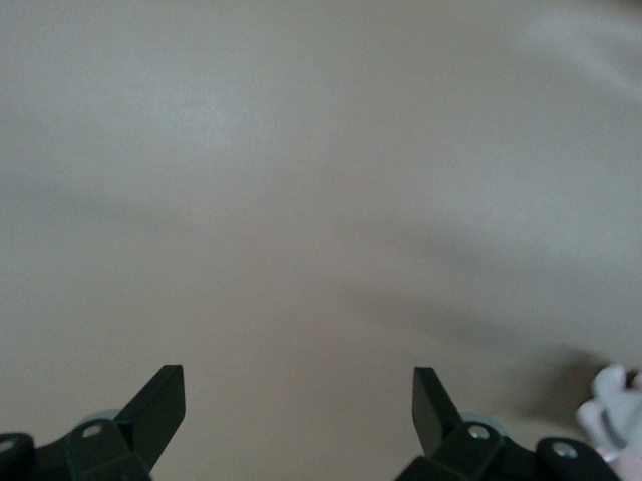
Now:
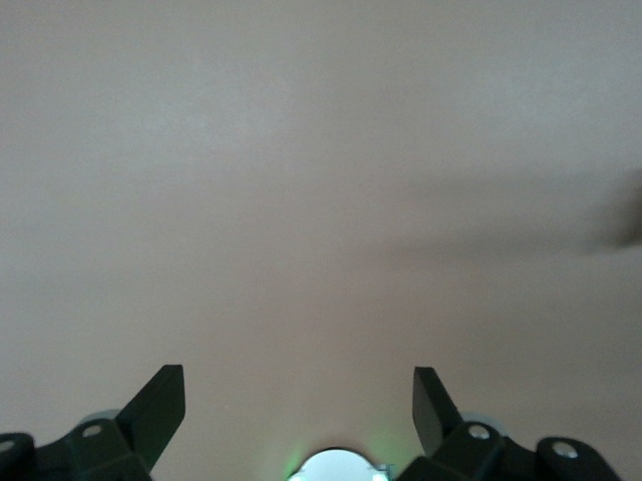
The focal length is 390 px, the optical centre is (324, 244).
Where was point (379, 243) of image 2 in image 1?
[273, 326]
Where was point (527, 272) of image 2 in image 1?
hidden
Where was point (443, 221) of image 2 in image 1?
[350, 327]
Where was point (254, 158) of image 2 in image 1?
[161, 186]
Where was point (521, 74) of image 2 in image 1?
[478, 201]
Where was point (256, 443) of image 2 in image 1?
out of view
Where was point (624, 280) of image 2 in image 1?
hidden
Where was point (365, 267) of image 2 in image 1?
[249, 347]
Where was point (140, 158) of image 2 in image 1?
[26, 137]
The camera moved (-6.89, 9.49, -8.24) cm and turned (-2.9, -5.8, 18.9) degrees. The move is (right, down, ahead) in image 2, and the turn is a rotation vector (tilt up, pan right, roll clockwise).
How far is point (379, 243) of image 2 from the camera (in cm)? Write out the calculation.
Match in image 1: (273, 326)
Lens distortion: small
With the camera's turn undone = (273, 326) rotated by (2.9, 5.8, -18.9) degrees = (338, 311)
Disparity in y = 311 - 243 = 68 px
Pixels from centre = 311 - 244 = 67 px
Depth = (focal length · move down - pixels from centre · move ahead) / disparity = (390 · 9.49 - 67 · (-8.24)) / 68 = (3701.1 - (-552.08)) / 68 = 4253.18 / 68 = 62.5 cm
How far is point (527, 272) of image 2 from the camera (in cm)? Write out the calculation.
Match in image 1: hidden, so can't triangulate
Depth ≈ 61.6 cm
